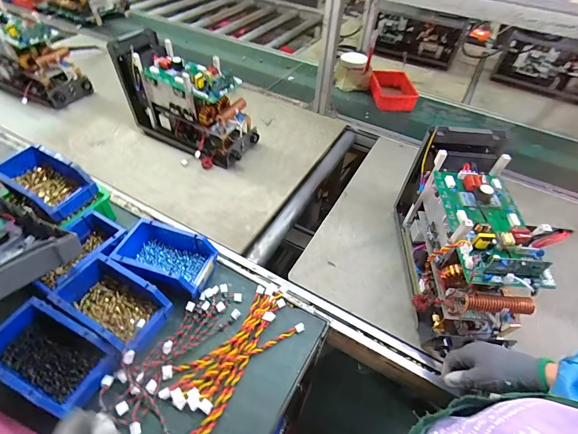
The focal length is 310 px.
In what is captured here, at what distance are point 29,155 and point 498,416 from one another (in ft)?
2.714

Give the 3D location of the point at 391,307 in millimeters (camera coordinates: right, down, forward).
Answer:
(196, 172, 599)

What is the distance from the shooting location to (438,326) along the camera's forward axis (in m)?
0.541

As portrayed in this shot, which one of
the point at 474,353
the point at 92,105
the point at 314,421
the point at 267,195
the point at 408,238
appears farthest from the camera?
the point at 314,421

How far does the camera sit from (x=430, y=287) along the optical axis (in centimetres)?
58.7

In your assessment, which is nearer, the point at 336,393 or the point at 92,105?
the point at 92,105

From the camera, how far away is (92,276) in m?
0.711

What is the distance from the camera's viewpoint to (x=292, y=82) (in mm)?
1185

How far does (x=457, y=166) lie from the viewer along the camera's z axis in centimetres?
59.4

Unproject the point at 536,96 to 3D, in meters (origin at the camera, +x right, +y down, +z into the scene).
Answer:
(0.951, -0.464, 1.211)

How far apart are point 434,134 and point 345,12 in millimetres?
1291

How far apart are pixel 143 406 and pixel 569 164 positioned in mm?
1223

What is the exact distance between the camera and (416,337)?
22.50 inches

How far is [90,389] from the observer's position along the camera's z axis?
0.456m

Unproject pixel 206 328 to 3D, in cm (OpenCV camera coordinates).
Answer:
(-14.2, 19.2, 54.1)

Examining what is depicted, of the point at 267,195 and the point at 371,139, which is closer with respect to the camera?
the point at 267,195

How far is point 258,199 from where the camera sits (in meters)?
0.777

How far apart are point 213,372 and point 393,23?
4.659 feet

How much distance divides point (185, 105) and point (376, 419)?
1.191m

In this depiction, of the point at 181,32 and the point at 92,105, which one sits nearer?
the point at 92,105

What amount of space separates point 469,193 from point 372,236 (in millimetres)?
233

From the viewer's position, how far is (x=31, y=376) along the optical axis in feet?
1.460

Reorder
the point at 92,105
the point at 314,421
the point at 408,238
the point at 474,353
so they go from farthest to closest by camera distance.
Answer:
the point at 314,421 → the point at 92,105 → the point at 408,238 → the point at 474,353
